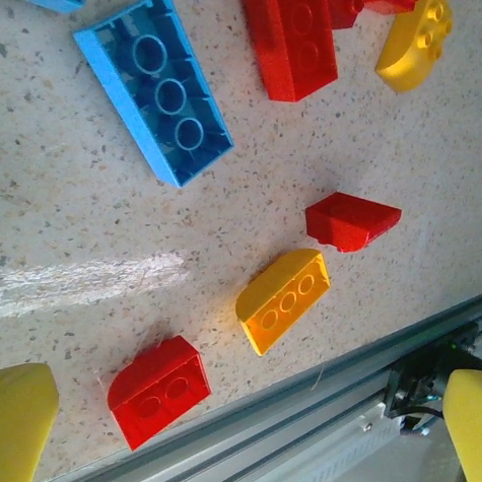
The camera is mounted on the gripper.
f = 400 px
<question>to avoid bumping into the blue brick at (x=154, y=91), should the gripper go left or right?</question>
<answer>right</answer>
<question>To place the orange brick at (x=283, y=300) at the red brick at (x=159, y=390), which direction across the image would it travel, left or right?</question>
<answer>left</answer>
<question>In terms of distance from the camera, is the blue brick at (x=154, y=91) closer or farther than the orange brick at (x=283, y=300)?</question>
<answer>closer</answer>
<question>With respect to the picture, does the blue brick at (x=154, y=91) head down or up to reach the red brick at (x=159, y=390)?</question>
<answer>down</answer>
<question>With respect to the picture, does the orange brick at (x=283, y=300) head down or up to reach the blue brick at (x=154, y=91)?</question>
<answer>up</answer>
